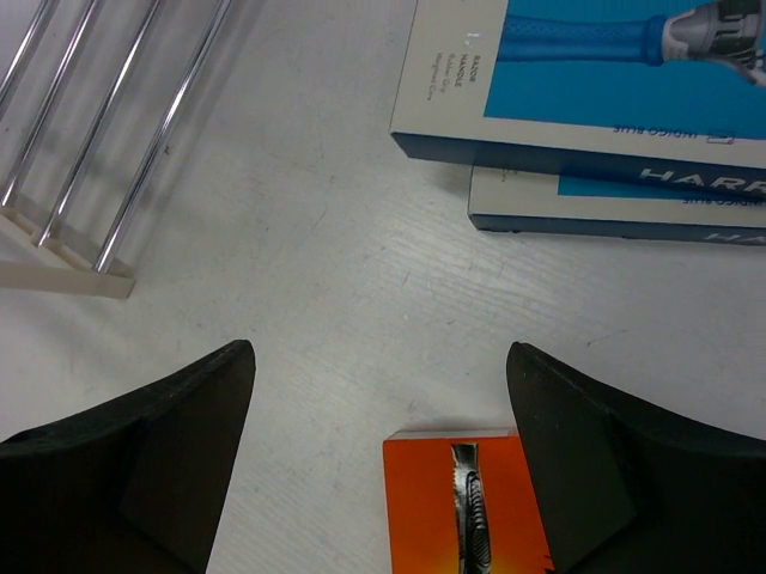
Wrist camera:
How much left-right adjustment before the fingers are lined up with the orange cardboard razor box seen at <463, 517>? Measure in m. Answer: 0.043 to the right
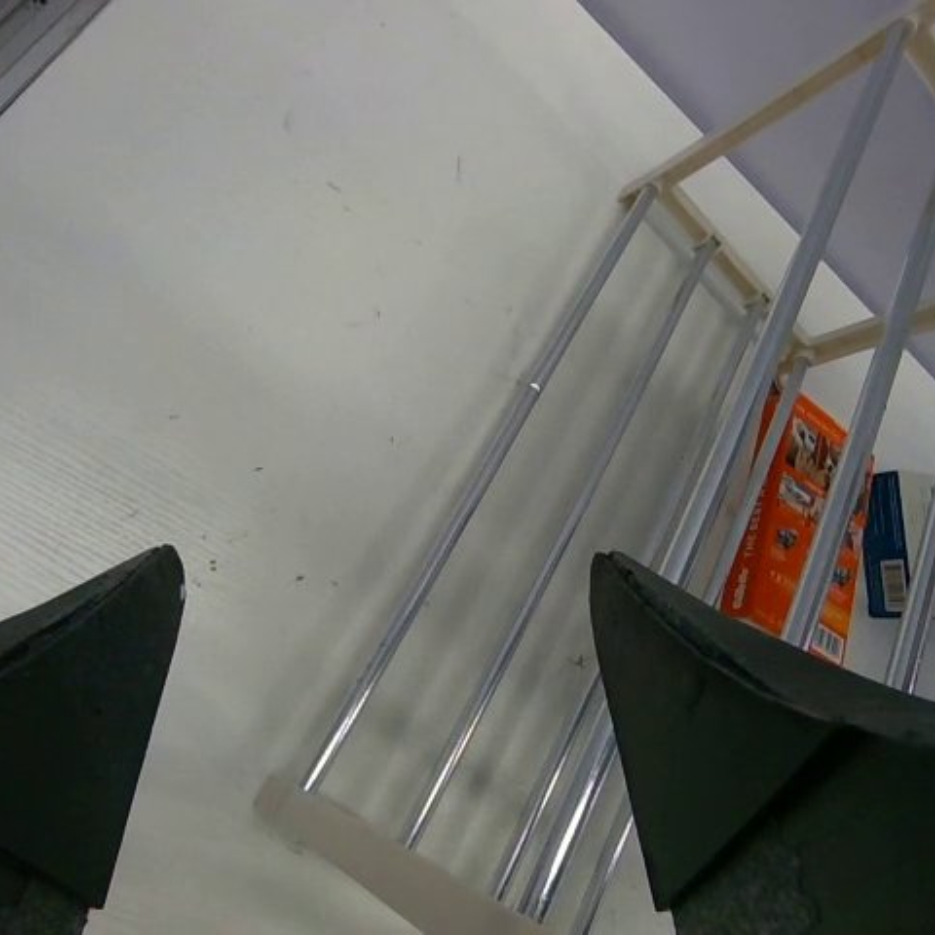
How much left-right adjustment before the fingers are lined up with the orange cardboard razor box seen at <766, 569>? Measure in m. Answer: 0.234 to the right
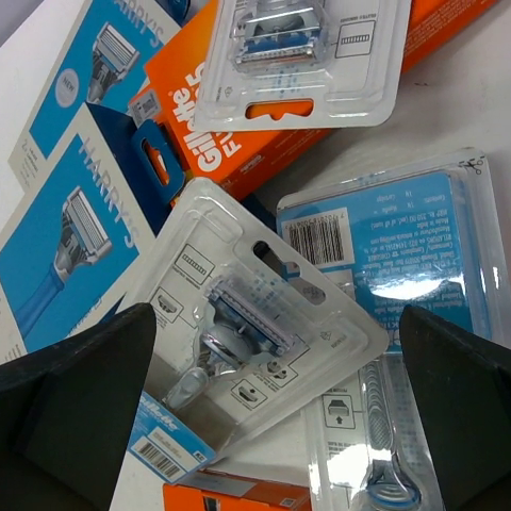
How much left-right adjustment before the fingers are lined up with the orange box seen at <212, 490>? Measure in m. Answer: 0.037 to the left
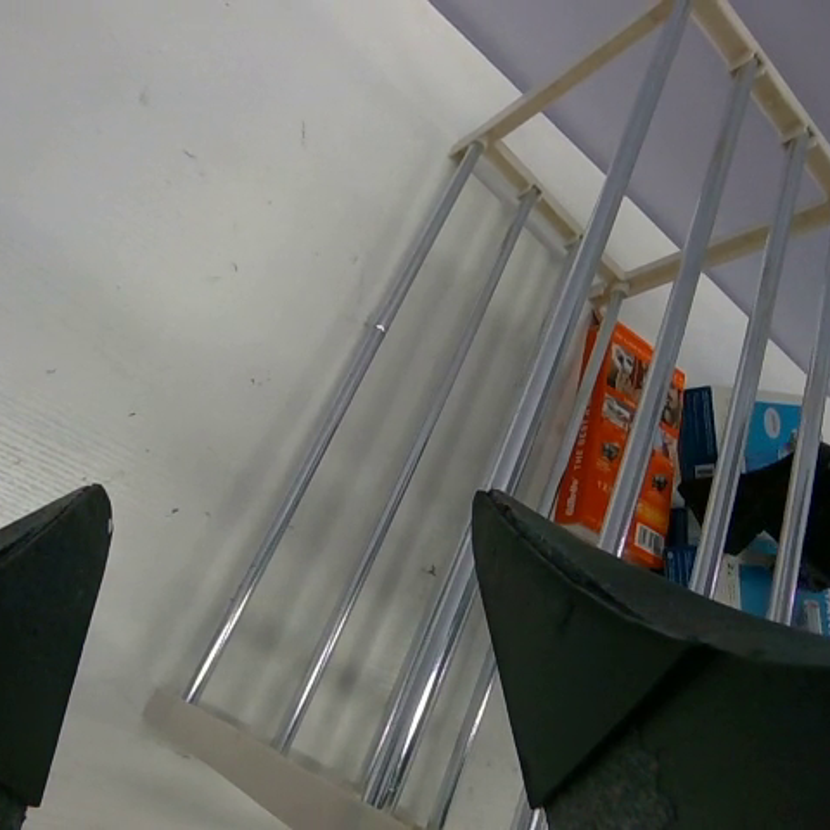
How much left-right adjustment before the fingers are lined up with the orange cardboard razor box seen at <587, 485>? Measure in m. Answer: 0.202 to the right
